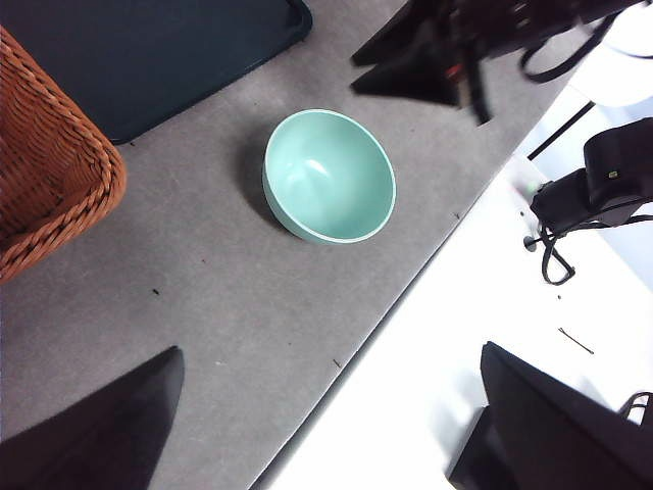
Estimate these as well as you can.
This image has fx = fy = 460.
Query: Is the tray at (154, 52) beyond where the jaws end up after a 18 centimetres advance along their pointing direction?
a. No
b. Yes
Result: b. Yes
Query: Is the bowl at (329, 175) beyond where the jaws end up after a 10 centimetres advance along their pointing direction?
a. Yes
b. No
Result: a. Yes
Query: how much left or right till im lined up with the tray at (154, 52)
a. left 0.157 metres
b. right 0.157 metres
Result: a. left 0.157 metres
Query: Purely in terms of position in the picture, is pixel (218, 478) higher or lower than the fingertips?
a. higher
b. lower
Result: b. lower
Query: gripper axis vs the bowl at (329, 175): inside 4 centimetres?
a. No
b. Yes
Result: b. Yes
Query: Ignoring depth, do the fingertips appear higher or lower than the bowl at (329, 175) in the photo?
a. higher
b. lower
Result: b. lower
